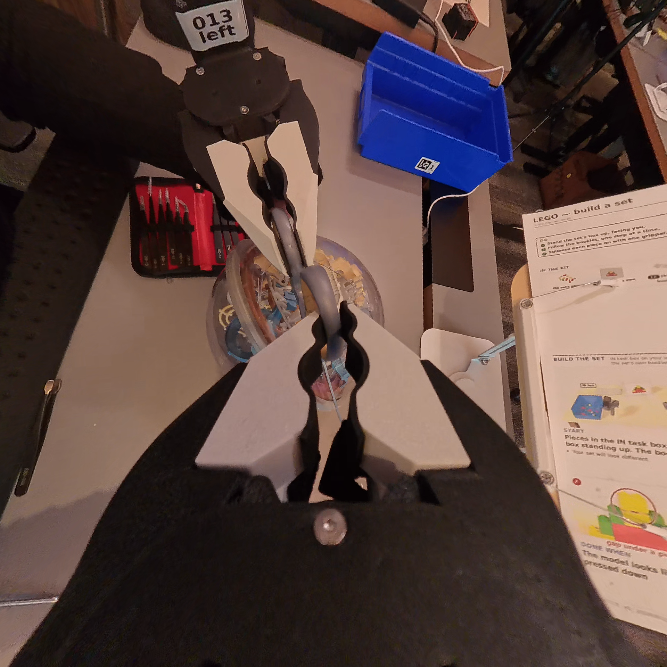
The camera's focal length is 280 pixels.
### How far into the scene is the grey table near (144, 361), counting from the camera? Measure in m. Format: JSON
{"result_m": 0.363}

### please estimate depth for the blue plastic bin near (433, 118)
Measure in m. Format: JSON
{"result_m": 0.662}

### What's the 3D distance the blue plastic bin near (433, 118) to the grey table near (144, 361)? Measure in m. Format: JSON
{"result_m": 0.784}

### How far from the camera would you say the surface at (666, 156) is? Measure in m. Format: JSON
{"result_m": 1.203}

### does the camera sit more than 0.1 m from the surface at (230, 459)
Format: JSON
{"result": false}

